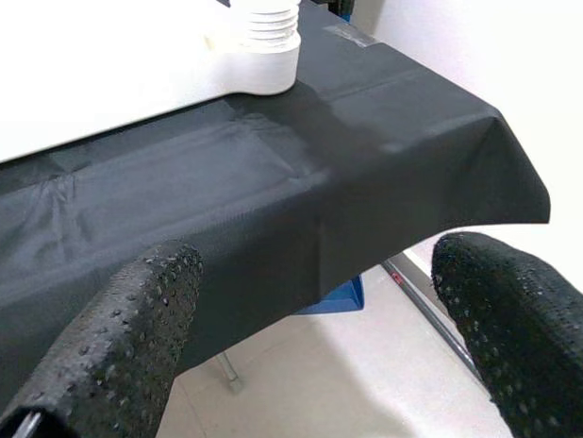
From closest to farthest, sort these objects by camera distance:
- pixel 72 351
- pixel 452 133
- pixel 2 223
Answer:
1. pixel 72 351
2. pixel 2 223
3. pixel 452 133

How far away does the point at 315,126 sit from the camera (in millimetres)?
303

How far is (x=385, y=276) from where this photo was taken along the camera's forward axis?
1.038m

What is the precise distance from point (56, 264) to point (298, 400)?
69.8cm

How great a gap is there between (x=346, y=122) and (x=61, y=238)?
0.702ft

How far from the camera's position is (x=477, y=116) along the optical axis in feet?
1.048

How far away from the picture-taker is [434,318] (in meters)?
0.940

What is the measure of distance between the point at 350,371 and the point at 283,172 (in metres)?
0.694

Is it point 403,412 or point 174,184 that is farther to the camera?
point 403,412

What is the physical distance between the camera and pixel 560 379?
0.196 ft

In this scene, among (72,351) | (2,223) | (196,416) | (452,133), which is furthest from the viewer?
(196,416)

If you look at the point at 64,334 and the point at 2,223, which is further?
the point at 2,223

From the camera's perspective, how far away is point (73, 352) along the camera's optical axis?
58mm

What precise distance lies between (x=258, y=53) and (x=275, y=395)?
2.306 ft

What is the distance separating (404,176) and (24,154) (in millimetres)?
276

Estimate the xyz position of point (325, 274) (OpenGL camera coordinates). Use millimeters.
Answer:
(27, -42, -296)

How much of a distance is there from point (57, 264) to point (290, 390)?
0.697 metres

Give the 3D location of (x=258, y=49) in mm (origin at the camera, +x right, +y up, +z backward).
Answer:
(-24, 129, -296)

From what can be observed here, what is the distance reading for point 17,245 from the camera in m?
0.215

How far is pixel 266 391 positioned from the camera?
0.805 m

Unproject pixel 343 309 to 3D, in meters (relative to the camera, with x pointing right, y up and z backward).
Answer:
(0.129, -0.220, -0.945)

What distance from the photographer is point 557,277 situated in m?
0.070

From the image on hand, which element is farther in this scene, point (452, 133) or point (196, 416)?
point (196, 416)
